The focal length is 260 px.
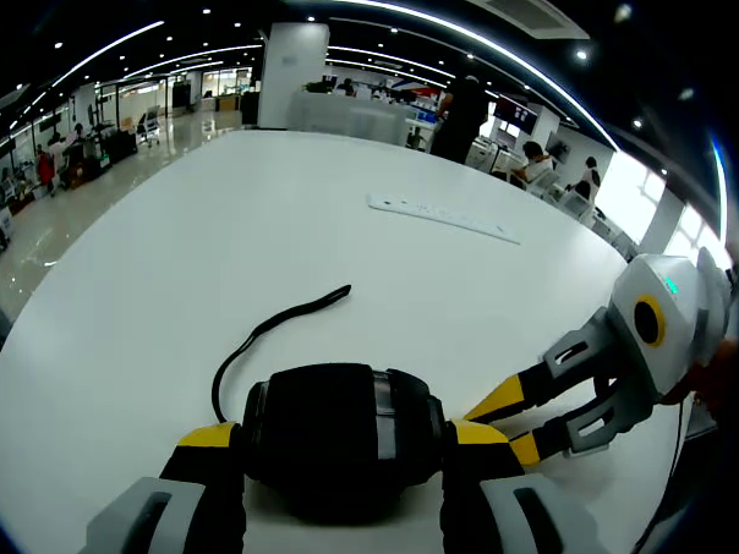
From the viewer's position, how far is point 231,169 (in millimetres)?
419

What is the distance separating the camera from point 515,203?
629 mm

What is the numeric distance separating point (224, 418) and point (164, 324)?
101 mm

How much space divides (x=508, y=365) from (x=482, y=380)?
0.038 m

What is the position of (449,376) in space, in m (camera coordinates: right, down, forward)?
(0.063, 0.076, 0.185)

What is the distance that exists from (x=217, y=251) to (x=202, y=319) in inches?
3.64

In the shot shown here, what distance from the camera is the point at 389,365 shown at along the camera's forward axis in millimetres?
183

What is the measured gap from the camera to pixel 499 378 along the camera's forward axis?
0.190 meters

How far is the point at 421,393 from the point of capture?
87 mm

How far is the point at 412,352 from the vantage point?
19.5 cm

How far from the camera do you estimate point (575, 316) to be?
29.0cm

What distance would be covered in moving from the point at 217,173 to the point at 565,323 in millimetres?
617

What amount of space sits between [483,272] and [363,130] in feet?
2.948

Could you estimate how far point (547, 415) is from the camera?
16.6cm

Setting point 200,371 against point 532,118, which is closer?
point 200,371

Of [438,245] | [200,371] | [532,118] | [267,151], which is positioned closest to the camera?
[200,371]

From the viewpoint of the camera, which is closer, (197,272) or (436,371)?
(436,371)

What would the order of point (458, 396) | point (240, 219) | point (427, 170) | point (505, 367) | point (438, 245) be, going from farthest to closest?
point (427, 170) > point (438, 245) > point (240, 219) > point (505, 367) > point (458, 396)

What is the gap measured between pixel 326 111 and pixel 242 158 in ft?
2.014

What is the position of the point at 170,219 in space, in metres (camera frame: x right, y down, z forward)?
(-0.264, -0.084, 0.268)

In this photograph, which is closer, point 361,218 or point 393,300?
point 393,300

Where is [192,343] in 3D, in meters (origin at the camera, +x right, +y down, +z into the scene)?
(-0.132, 0.047, 0.157)

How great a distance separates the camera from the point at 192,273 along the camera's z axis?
0.682ft
